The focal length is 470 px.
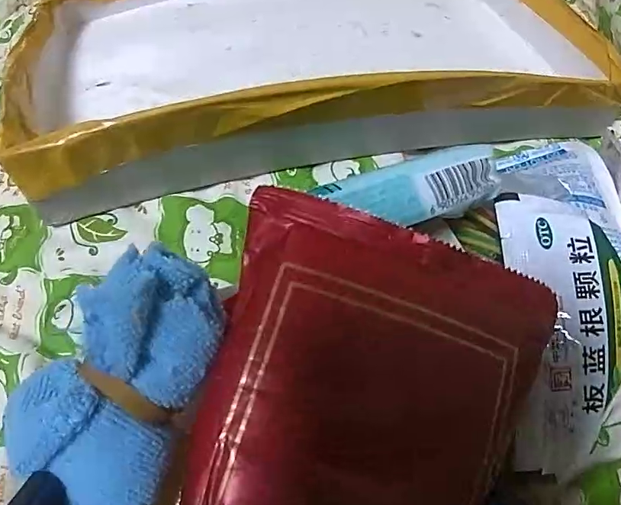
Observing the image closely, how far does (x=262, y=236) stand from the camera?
0.351ft

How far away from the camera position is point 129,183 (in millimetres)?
169

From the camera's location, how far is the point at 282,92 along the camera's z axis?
0.497 ft

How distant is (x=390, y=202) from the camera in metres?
0.128

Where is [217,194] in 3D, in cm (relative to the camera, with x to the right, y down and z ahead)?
(-3.7, -2.4, 18.6)

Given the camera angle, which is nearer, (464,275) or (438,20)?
(464,275)

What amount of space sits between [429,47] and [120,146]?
19.1 centimetres

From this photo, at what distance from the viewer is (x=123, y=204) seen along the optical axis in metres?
0.180

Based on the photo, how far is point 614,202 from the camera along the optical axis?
0.541ft

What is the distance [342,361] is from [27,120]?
0.170m

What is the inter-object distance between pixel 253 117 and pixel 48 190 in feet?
0.263

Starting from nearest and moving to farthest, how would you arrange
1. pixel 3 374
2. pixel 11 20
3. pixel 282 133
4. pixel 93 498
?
1. pixel 93 498
2. pixel 3 374
3. pixel 282 133
4. pixel 11 20

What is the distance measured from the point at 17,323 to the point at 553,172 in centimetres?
21.5

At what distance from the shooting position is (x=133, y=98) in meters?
0.221

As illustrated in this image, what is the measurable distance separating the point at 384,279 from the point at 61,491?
87 mm

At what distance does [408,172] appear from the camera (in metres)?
0.132

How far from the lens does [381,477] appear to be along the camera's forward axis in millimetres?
86

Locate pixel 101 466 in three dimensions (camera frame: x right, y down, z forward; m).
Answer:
(-0.044, 0.044, 0.085)

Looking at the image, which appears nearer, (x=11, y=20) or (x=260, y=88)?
(x=260, y=88)

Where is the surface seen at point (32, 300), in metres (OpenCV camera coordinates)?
(-0.106, 0.015, 0.157)

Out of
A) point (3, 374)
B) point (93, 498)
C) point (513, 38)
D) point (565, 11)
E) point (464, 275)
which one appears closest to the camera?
point (93, 498)

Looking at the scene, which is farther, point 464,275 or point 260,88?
point 260,88

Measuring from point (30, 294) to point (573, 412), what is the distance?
0.630ft
